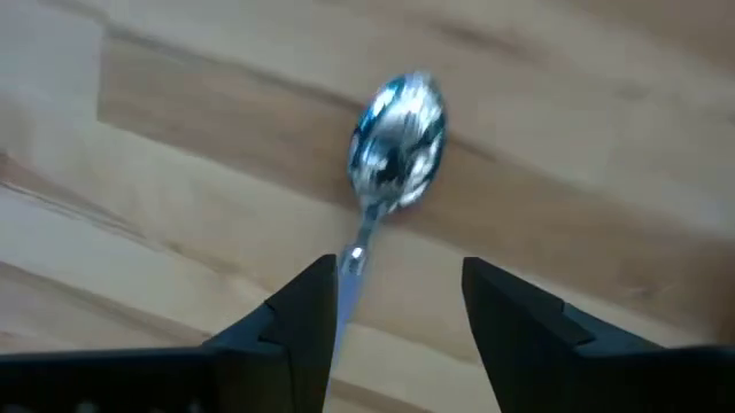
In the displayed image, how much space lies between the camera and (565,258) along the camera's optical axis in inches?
6.08

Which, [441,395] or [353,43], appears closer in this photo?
[353,43]

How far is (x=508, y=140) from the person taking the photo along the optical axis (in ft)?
0.464

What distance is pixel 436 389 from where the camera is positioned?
0.185 meters

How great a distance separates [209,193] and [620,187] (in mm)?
169

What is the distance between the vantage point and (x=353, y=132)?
0.480 ft

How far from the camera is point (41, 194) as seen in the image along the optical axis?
17.3 cm

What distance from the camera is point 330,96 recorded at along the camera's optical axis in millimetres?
144

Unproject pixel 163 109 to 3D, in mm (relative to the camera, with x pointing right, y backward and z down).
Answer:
(-87, -153, -40)

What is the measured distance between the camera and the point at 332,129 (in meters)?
0.148

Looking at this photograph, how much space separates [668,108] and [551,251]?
0.066 meters

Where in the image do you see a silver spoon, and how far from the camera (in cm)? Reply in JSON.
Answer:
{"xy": [393, 142], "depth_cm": 13.4}

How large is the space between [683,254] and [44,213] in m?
0.285

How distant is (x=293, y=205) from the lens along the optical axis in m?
0.161

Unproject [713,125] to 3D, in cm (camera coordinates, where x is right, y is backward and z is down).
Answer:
(12.1, -13.2, -2.9)

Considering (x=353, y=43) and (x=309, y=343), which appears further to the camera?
(x=353, y=43)

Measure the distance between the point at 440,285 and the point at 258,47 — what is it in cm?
12.2

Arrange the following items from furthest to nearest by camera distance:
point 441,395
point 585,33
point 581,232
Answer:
point 441,395, point 581,232, point 585,33
